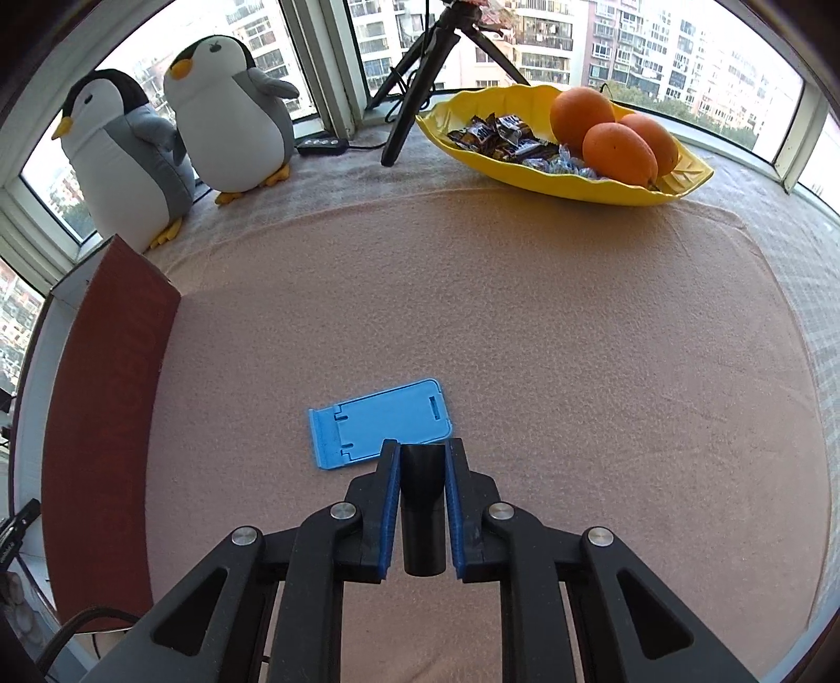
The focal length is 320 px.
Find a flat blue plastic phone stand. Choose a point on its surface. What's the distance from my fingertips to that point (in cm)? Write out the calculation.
Where the fingertips would meet: at (424, 454), depth ≈ 12.9 cm
Flat blue plastic phone stand: at (381, 423), depth ≈ 17.7 cm
Forward = object depth - fingertip depth = 17.7 - 12.9 = 4.8 cm
Right of the fingertips ≈ -2.3 cm
Down from the fingertips ≈ -0.4 cm
Distance = √(forward² + right² + down²) = √(4.8² + (-2.3)² + (-0.4)²) = 5.3 cm
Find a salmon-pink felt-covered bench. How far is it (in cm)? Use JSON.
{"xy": [578, 368], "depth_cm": 17.9}
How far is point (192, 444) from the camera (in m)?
0.189
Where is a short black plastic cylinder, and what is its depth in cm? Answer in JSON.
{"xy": [423, 513], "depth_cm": 10.7}
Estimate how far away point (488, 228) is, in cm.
23.0
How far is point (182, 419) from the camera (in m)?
0.197
